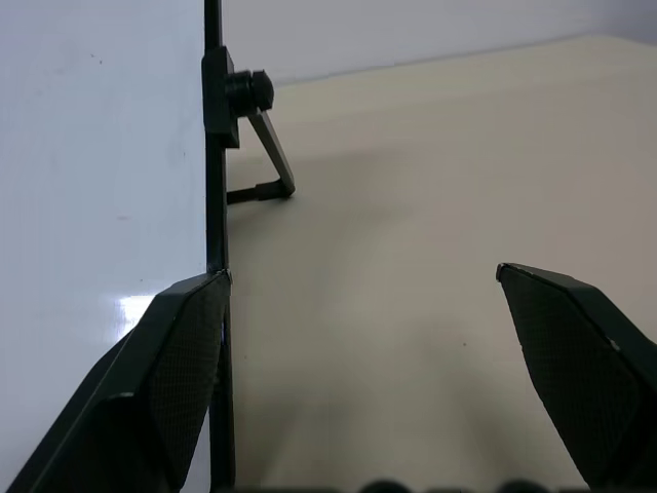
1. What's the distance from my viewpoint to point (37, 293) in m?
0.115
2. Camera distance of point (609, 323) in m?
0.069
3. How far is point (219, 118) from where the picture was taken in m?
0.125
